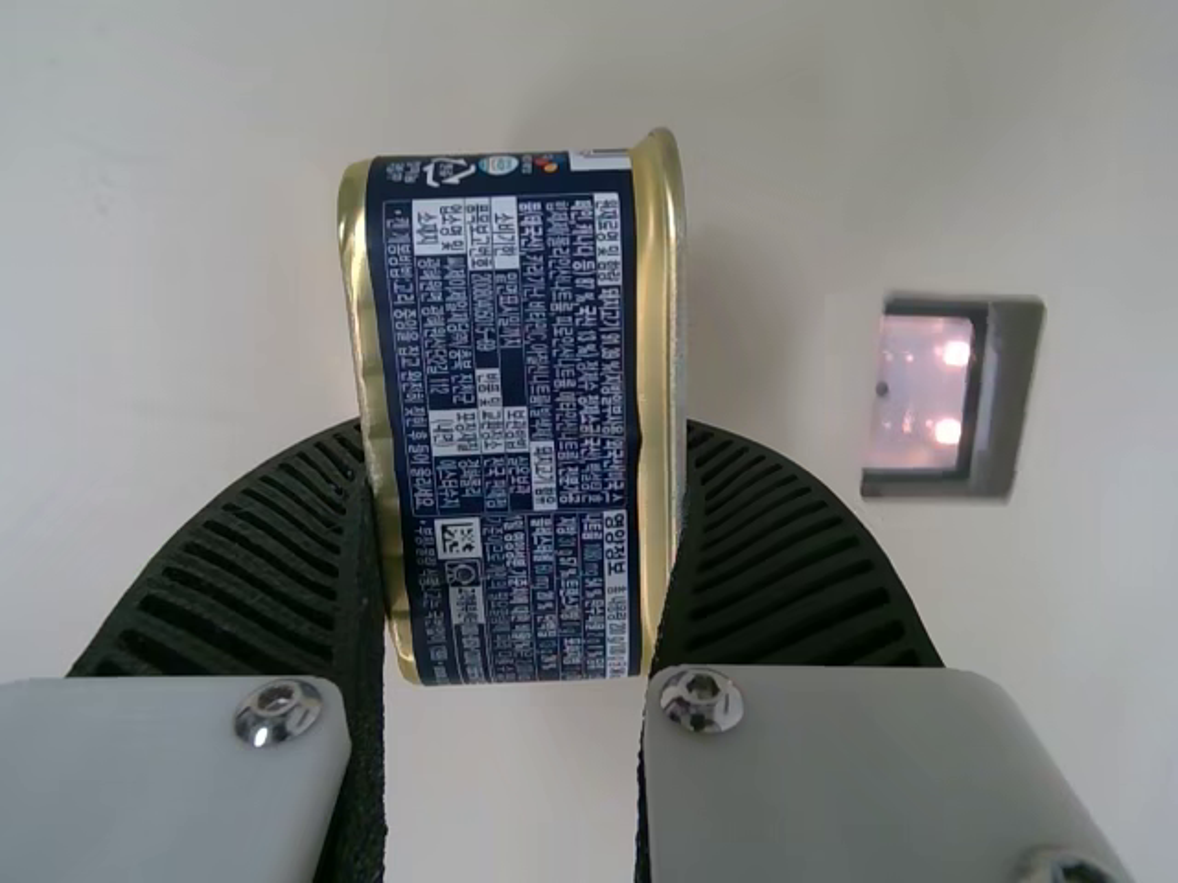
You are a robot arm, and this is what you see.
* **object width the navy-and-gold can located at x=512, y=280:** 5 centimetres
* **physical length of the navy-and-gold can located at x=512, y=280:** 8 centimetres
